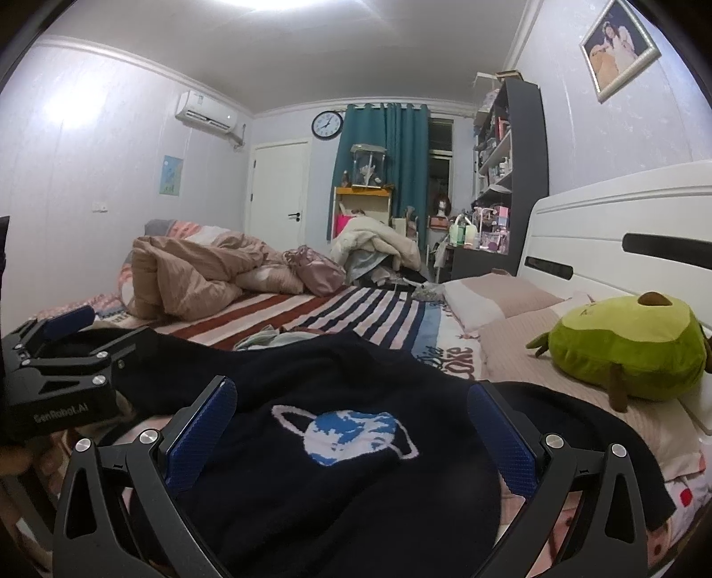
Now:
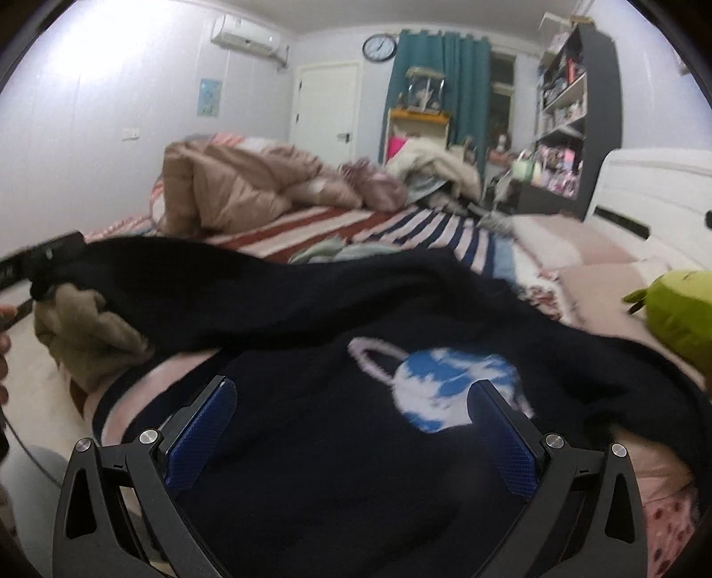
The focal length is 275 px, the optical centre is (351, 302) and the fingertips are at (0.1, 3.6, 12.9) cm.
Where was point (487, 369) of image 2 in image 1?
[376, 422]
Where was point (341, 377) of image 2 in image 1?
[266, 432]
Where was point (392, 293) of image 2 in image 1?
[301, 371]
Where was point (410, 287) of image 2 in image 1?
[315, 365]
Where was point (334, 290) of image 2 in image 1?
[262, 370]
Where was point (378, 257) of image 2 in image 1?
[294, 343]
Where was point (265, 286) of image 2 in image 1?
[213, 367]
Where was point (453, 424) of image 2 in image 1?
[342, 459]
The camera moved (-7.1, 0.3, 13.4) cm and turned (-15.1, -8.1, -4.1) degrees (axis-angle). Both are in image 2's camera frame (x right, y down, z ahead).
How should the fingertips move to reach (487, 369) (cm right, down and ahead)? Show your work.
Same point in image 1: (376, 422)
Lens distortion: too large to triangulate
Depth ≈ 28.0 cm
Right of the camera ≈ 15.6 cm
Down from the camera ≈ 7.7 cm
Offset = (right, down, depth) − fingertips = (15.6, 7.7, 28.0) − (0.1, 3.6, 12.9) = (15.5, 4.1, 15.1) cm
If I closed now, would that point be between the fingertips? no
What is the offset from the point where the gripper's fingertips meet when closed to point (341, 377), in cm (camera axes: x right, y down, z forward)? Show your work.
Same point in image 1: (266, 432)
Lens distortion: too large to triangulate
Depth ≈ 28.7 cm
Right of the camera ≈ -1.0 cm
Down from the camera ≈ 8.1 cm
Offset = (right, down, depth) − fingertips = (-1.0, 8.1, 28.7) − (0.1, 3.6, 12.9) = (-1.1, 4.5, 15.8) cm
If I closed now, would that point be between the fingertips? no
